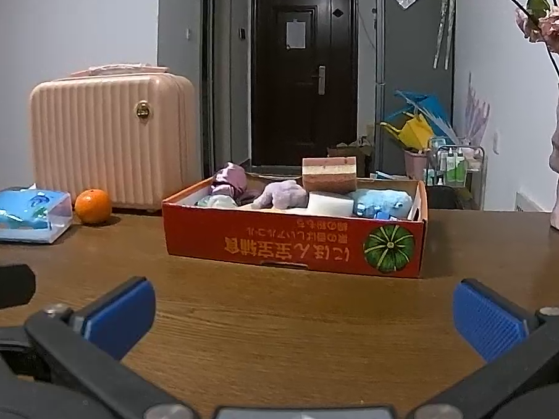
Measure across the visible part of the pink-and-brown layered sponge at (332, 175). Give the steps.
Real size ~ 7.1 cm
Edge pixels: (301, 175), (356, 175)
Size in pixels = 356 - 301 = 55 px
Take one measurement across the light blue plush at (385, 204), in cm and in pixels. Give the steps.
Real size ~ 7.9 cm
Edge pixels: (353, 204), (412, 204)
Size in pixels = 412 - 353 = 59 px
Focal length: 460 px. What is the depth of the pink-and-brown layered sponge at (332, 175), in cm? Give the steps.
Depth = focal length * real size / size in pixels = 460 * 7.1 / 55 = 59.4 cm
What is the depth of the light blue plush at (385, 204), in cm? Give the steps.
Depth = focal length * real size / size in pixels = 460 * 7.9 / 59 = 61.6 cm
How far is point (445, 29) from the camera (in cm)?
305.8
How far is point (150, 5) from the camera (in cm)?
284.5
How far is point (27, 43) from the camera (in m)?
2.998
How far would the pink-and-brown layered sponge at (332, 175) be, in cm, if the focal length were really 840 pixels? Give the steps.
Depth = focal length * real size / size in pixels = 840 * 7.1 / 55 = 108.4 cm
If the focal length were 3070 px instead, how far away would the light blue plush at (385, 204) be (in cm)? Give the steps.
Depth = focal length * real size / size in pixels = 3070 * 7.9 / 59 = 411.1 cm
